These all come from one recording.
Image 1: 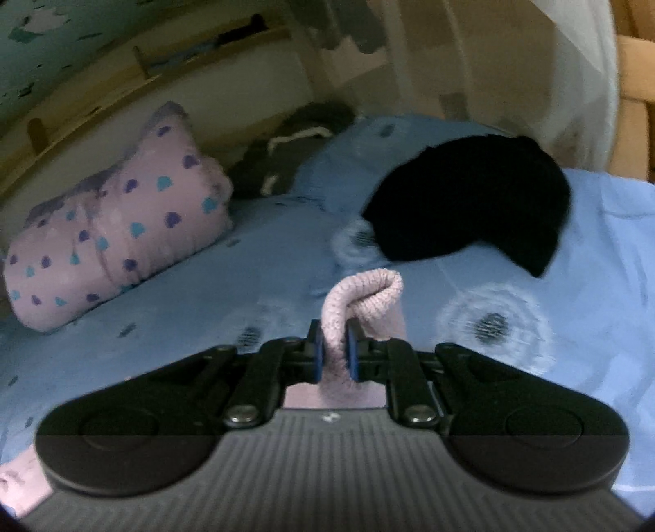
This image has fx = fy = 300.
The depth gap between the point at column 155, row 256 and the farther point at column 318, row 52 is 11.8in.
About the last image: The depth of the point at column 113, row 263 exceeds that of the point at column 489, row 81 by 9.4in.
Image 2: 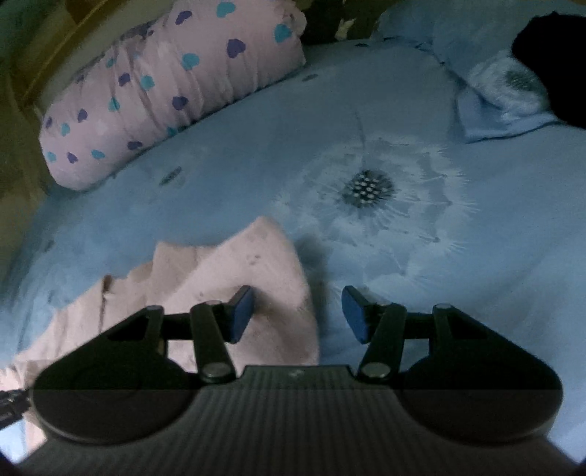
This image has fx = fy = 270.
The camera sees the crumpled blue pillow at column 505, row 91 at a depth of 7.9in.
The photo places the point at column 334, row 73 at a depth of 19.4in.
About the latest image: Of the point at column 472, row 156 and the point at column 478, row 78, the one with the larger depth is the point at column 478, row 78.
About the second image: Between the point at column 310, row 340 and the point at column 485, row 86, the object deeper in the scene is the point at column 485, row 86.
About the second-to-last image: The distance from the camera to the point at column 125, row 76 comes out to 35.4in.
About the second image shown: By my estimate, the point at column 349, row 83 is 16.7in from the camera.
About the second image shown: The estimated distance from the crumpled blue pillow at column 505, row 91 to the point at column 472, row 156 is 4.2in.
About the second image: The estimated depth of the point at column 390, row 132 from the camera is 10.7in.
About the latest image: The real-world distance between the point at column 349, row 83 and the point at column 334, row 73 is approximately 3.6in.
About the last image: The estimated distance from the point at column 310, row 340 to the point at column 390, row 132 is 9.1in.
